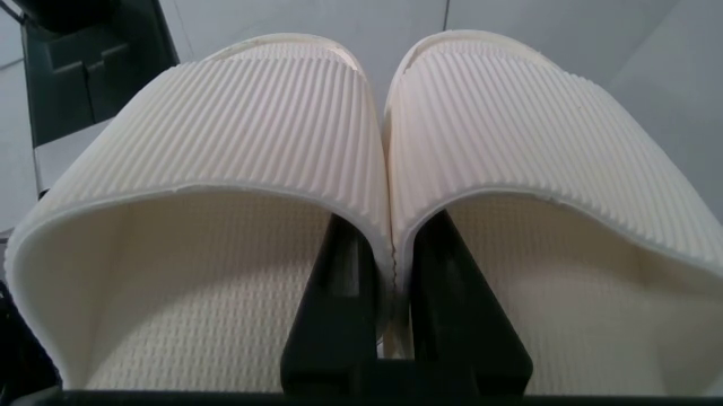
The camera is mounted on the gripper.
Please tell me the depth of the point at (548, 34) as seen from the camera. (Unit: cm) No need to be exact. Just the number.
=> 35
